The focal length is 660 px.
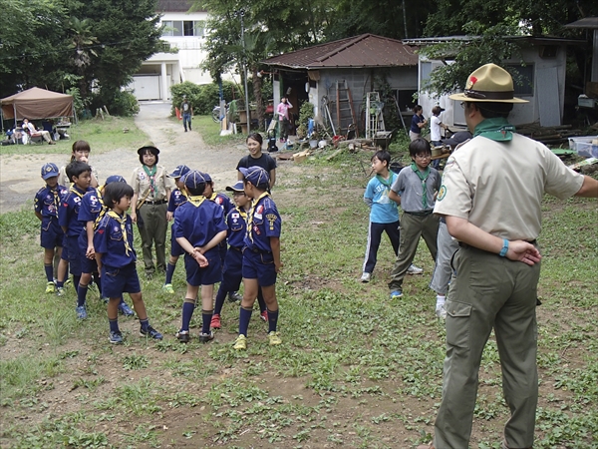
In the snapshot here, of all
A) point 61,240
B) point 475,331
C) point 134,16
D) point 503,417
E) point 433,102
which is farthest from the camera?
point 134,16

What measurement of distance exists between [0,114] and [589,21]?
89.1ft

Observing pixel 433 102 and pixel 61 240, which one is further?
pixel 433 102

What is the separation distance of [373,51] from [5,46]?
20.9 m

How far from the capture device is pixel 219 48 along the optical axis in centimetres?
3112

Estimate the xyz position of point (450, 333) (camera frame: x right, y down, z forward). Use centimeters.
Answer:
(83, 59, 361)

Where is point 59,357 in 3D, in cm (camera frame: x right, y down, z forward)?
(-219, 121, 606)

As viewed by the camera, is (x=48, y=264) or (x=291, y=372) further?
(x=48, y=264)

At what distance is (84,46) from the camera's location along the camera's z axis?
37.8 m

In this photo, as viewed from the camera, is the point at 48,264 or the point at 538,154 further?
the point at 48,264

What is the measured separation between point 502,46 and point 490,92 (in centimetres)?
1333

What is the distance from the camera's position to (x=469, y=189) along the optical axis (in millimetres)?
3496

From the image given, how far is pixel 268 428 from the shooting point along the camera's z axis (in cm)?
455

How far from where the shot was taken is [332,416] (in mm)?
4719

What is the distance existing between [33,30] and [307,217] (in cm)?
2868

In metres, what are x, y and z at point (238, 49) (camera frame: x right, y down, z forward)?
(-2.49, -7.22, 27.39)

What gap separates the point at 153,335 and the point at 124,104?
37316mm

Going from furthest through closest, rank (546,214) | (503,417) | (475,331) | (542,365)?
(546,214) > (542,365) > (503,417) > (475,331)

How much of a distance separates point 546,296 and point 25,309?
5738 mm

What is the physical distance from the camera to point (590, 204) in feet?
37.7

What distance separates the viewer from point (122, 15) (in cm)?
3894

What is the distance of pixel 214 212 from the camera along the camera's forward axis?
636cm

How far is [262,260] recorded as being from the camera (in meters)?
5.98
